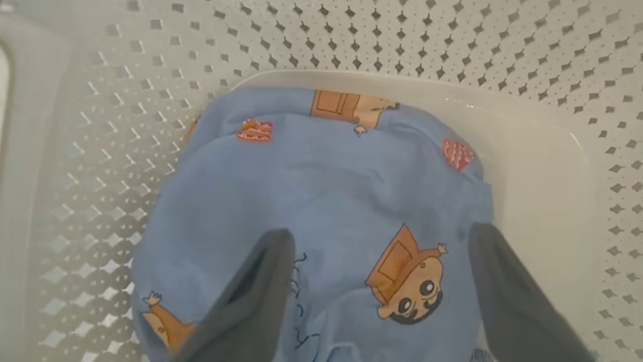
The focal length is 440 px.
1. What's the z-distance of the clothes at [324, 197] from the camera? Report lengths in mm.
201 millimetres.
2. With pixel [310, 338] as zero, what's the depth of pixel [418, 88]? Report lengths in mm.
32 millimetres.
3. Distance of pixel [97, 105] from the lens? Report lengths in mm.
190 millimetres.
